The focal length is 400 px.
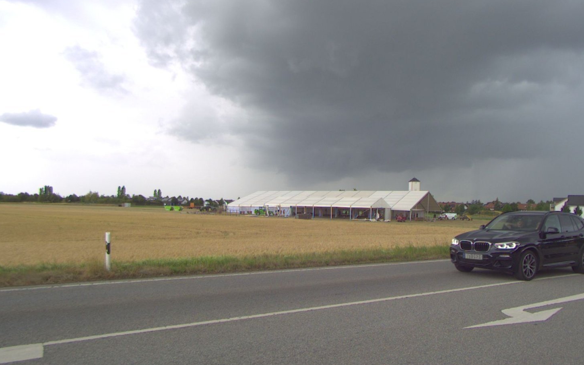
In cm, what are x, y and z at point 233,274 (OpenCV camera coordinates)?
(-139, 208, 918)

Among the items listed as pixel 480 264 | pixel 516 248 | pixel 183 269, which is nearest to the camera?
pixel 183 269

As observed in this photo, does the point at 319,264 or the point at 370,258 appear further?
the point at 370,258

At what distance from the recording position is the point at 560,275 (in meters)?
9.64

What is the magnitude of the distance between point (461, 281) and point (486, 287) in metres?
0.62

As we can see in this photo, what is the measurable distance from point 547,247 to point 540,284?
6.63 feet

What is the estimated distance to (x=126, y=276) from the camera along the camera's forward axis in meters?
8.54

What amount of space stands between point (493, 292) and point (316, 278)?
3500 millimetres

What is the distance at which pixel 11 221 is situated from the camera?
3330 centimetres

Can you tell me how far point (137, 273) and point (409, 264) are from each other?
742 centimetres

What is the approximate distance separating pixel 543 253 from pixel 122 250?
510 inches

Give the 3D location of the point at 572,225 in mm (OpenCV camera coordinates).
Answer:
(7476, 1108, 10648)

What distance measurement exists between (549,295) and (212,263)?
24.3ft

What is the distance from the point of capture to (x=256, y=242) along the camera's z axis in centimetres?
1699

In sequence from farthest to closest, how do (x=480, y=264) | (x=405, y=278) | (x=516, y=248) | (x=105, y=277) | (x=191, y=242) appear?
(x=191, y=242)
(x=480, y=264)
(x=516, y=248)
(x=405, y=278)
(x=105, y=277)

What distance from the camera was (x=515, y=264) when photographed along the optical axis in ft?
39.0

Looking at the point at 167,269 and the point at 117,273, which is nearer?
the point at 117,273

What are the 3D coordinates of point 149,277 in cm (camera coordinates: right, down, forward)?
(-312, 199, 849)

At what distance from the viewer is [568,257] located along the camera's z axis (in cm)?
1069

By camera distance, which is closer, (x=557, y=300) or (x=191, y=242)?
(x=557, y=300)

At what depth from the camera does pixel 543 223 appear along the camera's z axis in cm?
1222

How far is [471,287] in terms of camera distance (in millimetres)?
7873

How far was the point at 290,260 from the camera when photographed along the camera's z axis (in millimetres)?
11368
